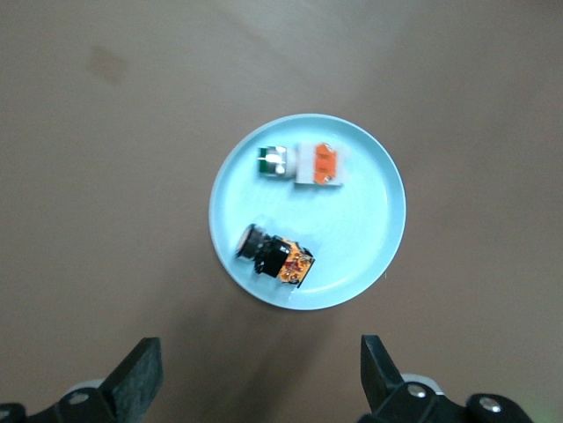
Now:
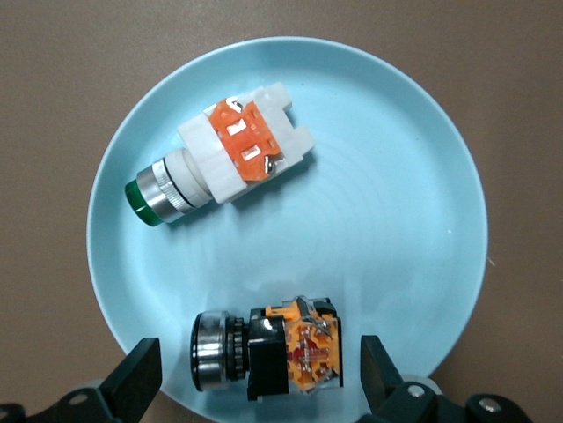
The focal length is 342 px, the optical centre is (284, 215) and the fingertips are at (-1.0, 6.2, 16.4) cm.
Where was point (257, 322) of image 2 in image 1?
[278, 241]
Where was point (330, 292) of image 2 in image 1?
[312, 247]
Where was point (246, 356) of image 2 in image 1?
[267, 253]
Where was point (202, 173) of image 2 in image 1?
[299, 166]
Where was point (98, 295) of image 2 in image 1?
[214, 188]
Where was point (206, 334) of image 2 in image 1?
[255, 234]
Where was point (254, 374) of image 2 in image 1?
[266, 263]
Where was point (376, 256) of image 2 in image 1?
[340, 243]
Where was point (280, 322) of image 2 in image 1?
[288, 247]
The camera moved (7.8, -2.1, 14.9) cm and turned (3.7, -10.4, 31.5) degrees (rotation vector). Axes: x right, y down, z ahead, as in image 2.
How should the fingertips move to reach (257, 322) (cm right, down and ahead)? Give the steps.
In image 1: (278, 241)
Lens distortion: small
Without the rotation = (278, 241) rotated by (-3.7, 10.4, -31.5) degrees = (359, 245)
Parallax in x = 359 - 257 = 102 px
Pixels from centre = 359 - 284 = 75 px
Depth = (focal length · move right - pixels from centre · move ahead) / parallax = (342 · 7.8 - 75 · 14.9) / 102 = (2667.6 - 1117.5) / 102 = 1550.1 / 102 = 15.2 cm
Right of the camera = (x - centre x) · depth / focal length = (257 - 284) · 15.2 / 342 = -1.2 cm
Down from the camera = (y - centre y) · depth / focal length = (322 - 215) · 15.2 / 342 = 4.8 cm
From the fingertips = (right, down, depth) - fingertips = (-1.2, 4.8, 15.2) - (-1.0, 6.2, 16.4) = (-0.2, -1.4, -1.2) cm
Between the fingers? maybe
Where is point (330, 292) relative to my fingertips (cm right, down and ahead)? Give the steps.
In image 1: (312, 247)
Lens distortion: small
Without the rotation = (312, 247) rotated by (-3.7, 10.4, -31.5) degrees = (393, 233)
Parallax in x = 393 - 330 = 63 px
Pixels from centre = 393 - 284 = 109 px
Depth = (focal length · move right - pixels from centre · move ahead) / parallax = (342 · 7.8 - 109 · 14.9) / 63 = (2667.6 - 1624.1) / 63 = 1043.5 / 63 = 16.6 cm
Right of the camera = (x - centre x) · depth / focal length = (330 - 284) · 16.6 / 342 = 2.2 cm
Down from the camera = (y - centre y) · depth / focal length = (292 - 215) · 16.6 / 342 = 3.7 cm
From the fingertips = (right, down, depth) - fingertips = (2.2, 3.7, 16.6) - (-1.0, 6.2, 16.4) = (3.2, -2.5, 0.2) cm
Between the fingers? no
